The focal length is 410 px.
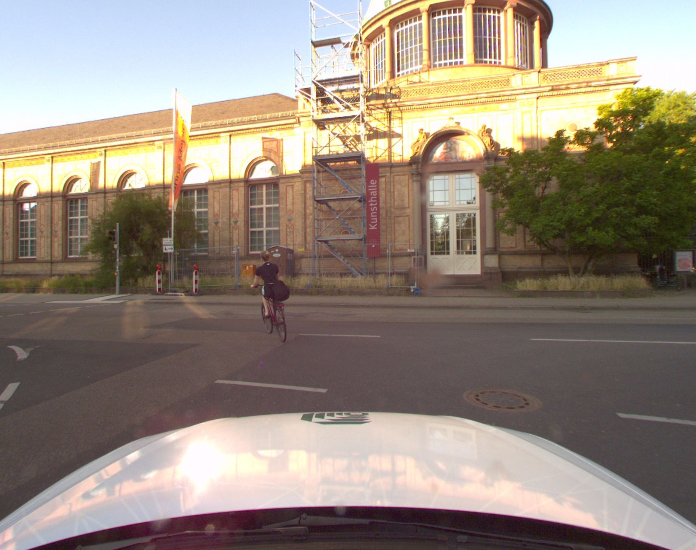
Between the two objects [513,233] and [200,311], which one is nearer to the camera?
[200,311]

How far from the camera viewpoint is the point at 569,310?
558 inches

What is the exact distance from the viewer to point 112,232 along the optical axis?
777 inches

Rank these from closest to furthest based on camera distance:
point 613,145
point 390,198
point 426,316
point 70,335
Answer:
point 70,335, point 426,316, point 613,145, point 390,198

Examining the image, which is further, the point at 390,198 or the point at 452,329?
the point at 390,198

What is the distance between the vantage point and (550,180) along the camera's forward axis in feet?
57.2

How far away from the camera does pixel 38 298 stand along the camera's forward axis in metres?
19.7

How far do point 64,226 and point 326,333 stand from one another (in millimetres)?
28539

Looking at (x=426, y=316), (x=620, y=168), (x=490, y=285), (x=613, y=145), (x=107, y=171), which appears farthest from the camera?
(x=107, y=171)

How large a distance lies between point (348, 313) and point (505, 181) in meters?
8.72

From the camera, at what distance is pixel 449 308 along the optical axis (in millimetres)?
14749

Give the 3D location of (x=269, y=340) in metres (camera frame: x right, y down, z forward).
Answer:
(-1.54, 1.24, 8.00)

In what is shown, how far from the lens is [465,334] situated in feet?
29.0

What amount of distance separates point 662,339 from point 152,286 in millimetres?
19585

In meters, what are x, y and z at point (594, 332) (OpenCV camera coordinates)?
(5.14, 1.16, 8.94)

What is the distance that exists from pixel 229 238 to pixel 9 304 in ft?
36.8

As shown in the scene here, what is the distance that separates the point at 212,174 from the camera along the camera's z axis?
997 inches

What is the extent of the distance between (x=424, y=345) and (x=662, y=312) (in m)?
10.0

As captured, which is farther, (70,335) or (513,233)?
(513,233)

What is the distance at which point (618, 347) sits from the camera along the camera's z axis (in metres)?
7.20

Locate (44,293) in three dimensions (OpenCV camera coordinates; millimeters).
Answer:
(-16262, 957, 21426)

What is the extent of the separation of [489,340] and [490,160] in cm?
1477

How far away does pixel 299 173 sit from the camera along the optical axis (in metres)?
23.6
